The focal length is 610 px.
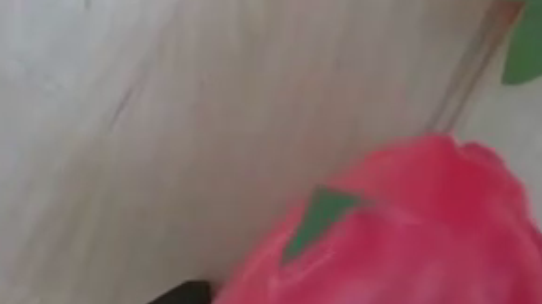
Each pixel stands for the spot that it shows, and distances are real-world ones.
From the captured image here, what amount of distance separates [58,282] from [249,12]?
57 millimetres

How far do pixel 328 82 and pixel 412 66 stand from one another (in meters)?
0.01

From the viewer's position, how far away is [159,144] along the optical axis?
0.339 ft

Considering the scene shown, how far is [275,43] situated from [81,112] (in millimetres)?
34

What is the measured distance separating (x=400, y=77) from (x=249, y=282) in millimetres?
46

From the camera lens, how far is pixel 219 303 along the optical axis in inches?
3.23

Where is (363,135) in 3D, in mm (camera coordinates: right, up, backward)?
(16, 3, -105)

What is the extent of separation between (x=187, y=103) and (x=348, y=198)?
0.117ft

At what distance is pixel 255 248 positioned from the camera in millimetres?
107

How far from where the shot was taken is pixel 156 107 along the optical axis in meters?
0.10

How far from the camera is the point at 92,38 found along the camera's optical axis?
0.330 feet

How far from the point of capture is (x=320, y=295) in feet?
0.24

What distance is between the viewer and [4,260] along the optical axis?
0.342 feet

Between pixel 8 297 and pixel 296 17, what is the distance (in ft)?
0.23

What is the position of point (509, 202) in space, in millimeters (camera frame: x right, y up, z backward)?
(33, -7, -82)

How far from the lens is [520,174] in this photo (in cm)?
10.8

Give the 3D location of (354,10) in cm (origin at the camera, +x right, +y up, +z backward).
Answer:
(1.4, 2.3, -10.2)

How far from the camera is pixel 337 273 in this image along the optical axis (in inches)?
2.92
